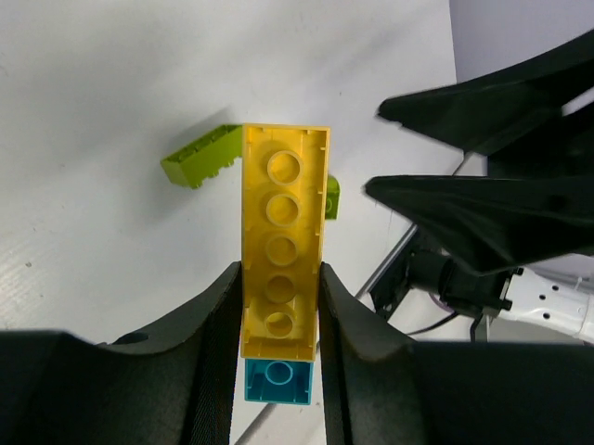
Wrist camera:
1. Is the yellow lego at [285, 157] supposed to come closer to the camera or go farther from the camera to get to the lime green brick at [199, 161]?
farther
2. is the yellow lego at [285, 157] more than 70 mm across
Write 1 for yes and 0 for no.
0
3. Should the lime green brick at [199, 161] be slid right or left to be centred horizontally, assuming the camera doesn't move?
right
